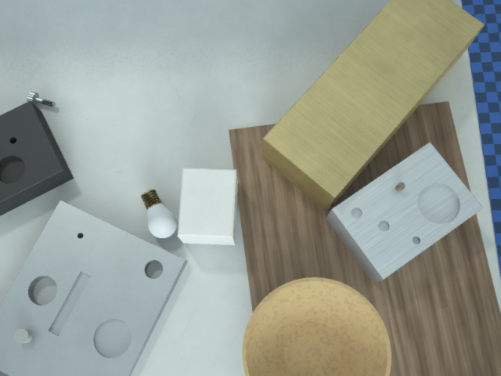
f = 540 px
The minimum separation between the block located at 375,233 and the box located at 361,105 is 0.5 cm.
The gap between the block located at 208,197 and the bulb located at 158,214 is 0.6 cm.
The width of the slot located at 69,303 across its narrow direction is 1.1 cm.
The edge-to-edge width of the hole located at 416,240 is 0.7 cm.
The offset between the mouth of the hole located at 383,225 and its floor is 0.5 cm.
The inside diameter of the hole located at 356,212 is 1.0 cm.
